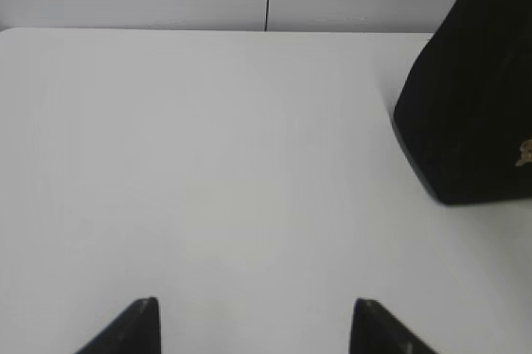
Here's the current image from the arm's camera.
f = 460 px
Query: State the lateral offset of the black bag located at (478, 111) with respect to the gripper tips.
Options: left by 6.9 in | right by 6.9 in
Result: right by 6.9 in
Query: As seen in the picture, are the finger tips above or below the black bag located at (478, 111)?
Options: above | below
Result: below
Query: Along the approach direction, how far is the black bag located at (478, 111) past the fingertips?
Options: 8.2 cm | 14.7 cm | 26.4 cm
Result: 26.4 cm
